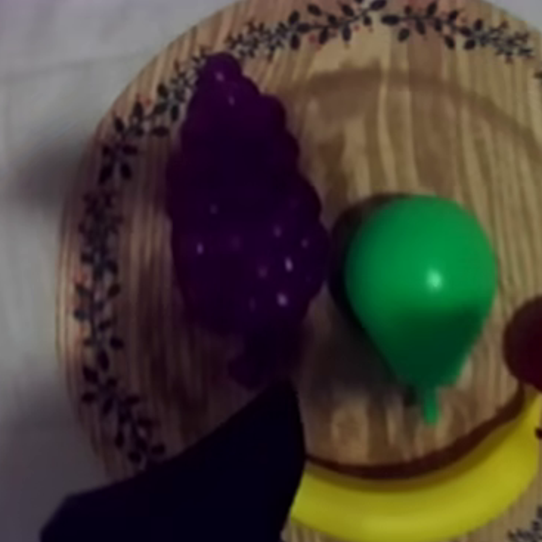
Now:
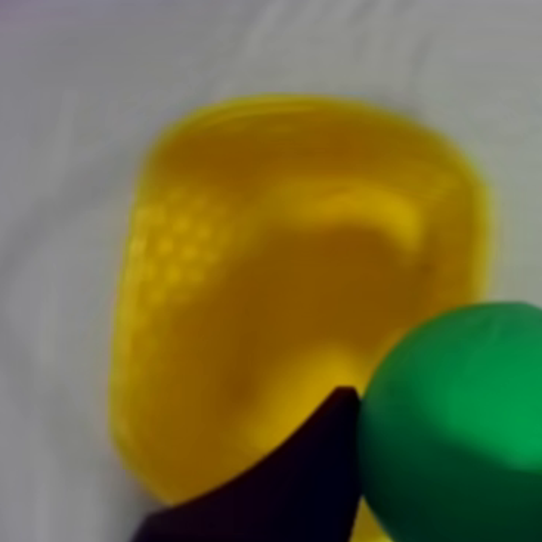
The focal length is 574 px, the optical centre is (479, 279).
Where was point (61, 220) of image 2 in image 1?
out of view
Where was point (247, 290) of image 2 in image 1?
out of view
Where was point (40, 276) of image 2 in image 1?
out of view
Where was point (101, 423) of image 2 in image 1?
out of view
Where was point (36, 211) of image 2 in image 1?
out of view
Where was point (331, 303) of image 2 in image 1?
out of view
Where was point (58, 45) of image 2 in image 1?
out of view
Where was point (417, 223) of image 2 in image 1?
out of view
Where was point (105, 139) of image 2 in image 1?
out of view
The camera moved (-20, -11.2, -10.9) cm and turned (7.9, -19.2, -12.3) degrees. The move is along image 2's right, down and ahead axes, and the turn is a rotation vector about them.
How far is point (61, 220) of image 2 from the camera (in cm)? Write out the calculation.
In image 1: out of view, so can't triangulate
Depth by eye: about 37.2 cm
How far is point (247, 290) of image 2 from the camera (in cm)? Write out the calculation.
In image 1: out of view, so can't triangulate
Depth by eye: about 36.9 cm
